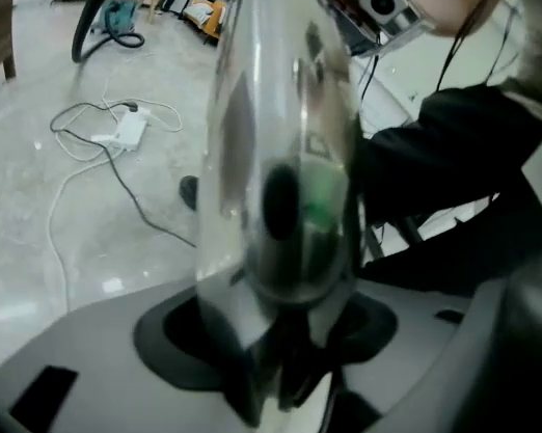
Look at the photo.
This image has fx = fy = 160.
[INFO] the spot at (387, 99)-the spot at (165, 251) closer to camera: The spot at (165, 251)
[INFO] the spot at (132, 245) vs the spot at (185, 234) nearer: The spot at (132, 245)
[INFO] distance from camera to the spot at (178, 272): 373 mm
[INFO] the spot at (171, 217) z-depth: 415 mm
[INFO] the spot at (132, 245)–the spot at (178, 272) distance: 138 mm
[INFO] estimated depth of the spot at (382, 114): 688 mm
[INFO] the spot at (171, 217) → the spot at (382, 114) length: 1137 mm
